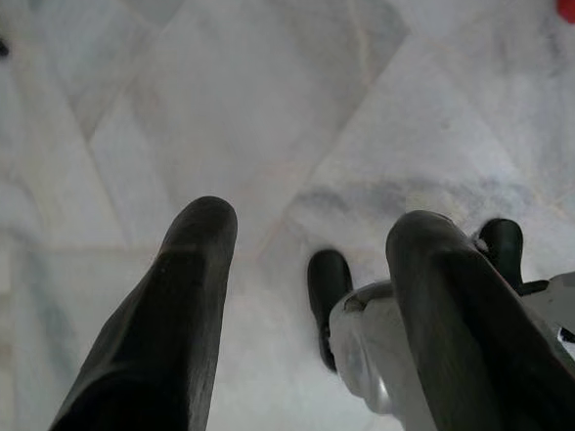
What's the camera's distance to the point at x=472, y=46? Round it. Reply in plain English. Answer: 0.64 m or so.
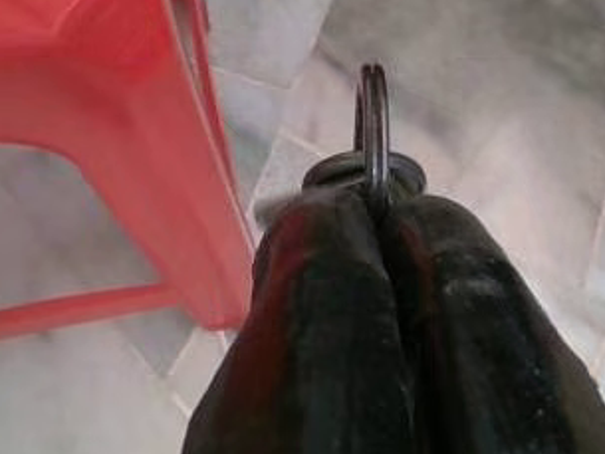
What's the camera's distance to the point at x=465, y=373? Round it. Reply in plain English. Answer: 0.06 m or so.
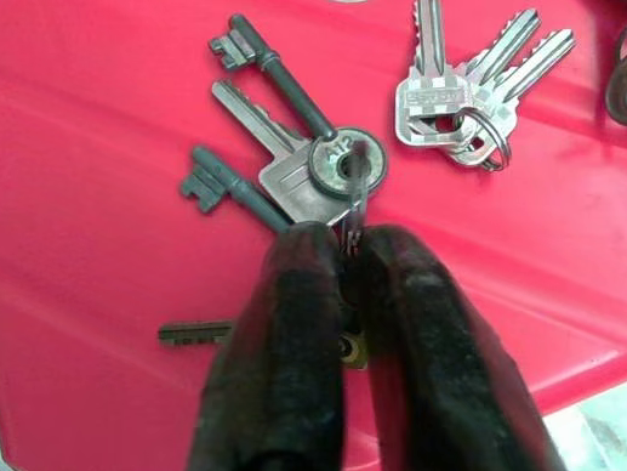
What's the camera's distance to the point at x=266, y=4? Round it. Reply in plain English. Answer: 0.13 m or so.
